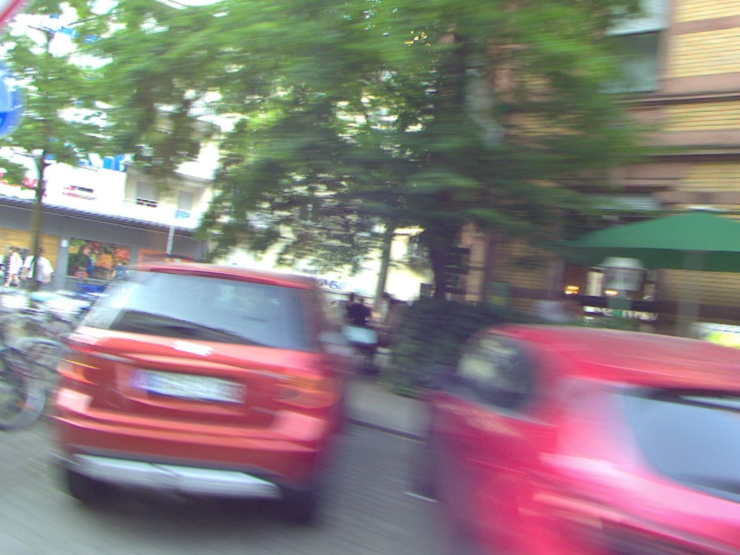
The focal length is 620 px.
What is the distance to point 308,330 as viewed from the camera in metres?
3.79

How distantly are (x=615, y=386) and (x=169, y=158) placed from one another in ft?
26.5

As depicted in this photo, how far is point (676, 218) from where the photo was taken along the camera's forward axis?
8838 mm

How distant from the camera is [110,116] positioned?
7.40m

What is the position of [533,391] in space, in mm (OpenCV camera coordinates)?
(708, 474, 2623)

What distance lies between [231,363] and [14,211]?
1151 inches

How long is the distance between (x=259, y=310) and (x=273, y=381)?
0.45 meters

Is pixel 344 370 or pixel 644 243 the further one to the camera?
pixel 644 243

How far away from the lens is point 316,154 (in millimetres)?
6902

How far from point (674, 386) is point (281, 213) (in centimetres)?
672

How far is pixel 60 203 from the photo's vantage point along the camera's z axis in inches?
1154

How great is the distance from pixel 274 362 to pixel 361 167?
375cm

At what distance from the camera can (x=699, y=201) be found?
10.6 meters

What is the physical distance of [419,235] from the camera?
25.6 feet

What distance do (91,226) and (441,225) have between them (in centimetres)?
2594

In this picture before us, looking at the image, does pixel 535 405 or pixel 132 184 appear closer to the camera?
pixel 535 405

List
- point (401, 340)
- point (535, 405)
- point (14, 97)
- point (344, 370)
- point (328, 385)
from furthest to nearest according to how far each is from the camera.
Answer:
point (401, 340), point (14, 97), point (344, 370), point (328, 385), point (535, 405)

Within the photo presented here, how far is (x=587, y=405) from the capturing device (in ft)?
7.03

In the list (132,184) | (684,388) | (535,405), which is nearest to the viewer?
(684,388)

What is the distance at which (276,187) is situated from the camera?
26.4ft

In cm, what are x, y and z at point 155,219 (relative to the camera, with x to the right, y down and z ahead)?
(-1053, -269, 3070)

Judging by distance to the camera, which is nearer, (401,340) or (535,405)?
(535,405)

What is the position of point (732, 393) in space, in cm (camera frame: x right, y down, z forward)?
(119, 37, 198)
